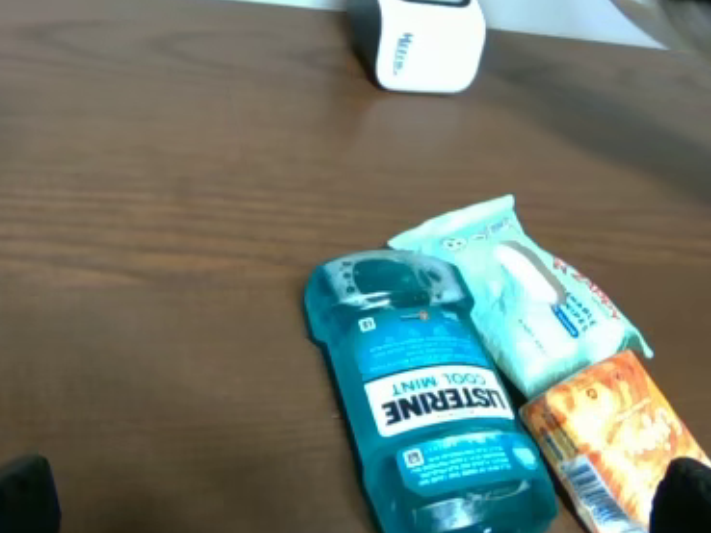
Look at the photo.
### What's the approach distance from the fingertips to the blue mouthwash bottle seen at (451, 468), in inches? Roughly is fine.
4 inches.

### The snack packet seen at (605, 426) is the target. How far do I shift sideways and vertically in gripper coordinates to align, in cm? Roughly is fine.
The sideways and vertical offset from the gripper's axis to the snack packet seen at (605, 426) is 10 centimetres to the right and 8 centimetres down.

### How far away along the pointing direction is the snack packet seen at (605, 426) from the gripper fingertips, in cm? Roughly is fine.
Looks like 12 centimetres.

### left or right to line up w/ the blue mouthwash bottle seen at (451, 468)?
Looks like right.

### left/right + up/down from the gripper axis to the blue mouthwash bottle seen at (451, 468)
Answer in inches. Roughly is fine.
It's 1 inch to the right and 3 inches down in the gripper's frame.

